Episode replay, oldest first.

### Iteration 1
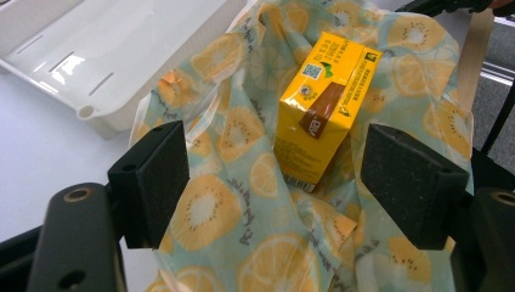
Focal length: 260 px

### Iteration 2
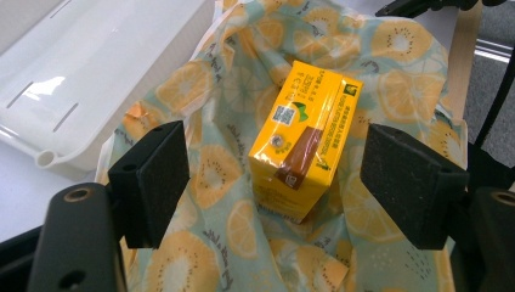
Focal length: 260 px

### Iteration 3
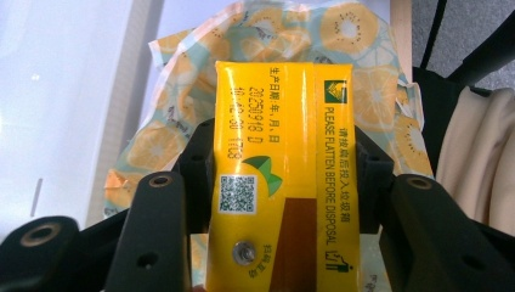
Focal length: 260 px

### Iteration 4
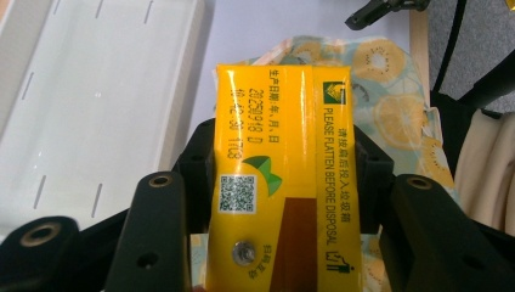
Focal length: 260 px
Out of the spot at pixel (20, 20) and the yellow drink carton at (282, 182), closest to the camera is the yellow drink carton at (282, 182).
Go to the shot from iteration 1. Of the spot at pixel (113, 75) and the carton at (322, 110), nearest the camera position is the carton at (322, 110).
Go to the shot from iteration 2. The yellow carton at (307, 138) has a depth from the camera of 13 centimeters.
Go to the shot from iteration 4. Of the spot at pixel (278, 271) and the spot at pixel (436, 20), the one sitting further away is the spot at pixel (436, 20).
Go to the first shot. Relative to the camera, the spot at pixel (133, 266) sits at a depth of 20 centimeters.
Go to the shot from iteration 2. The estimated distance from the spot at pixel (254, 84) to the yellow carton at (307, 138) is 11 centimeters.
